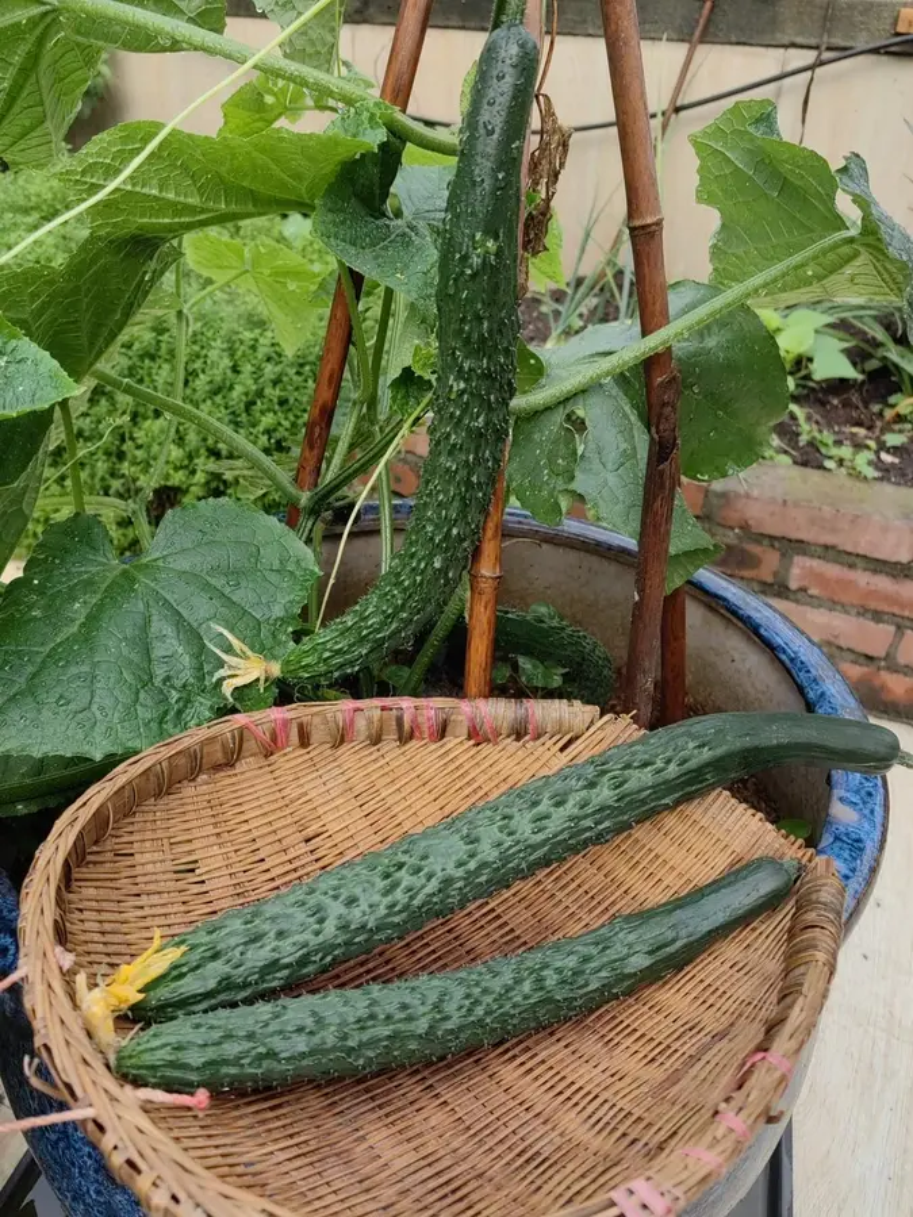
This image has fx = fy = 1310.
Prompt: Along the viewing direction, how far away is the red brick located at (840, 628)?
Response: The z-distance from the camera to the red brick located at (840, 628) is 1060 mm.

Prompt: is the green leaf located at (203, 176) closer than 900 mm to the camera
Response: yes

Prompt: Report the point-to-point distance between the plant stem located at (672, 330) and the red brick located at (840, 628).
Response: The plant stem located at (672, 330) and the red brick located at (840, 628) are 559 mm apart.

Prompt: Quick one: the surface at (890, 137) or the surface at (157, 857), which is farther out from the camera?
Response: From the camera's viewpoint, the farther of the surface at (157, 857) and the surface at (890, 137) is the surface at (890, 137).

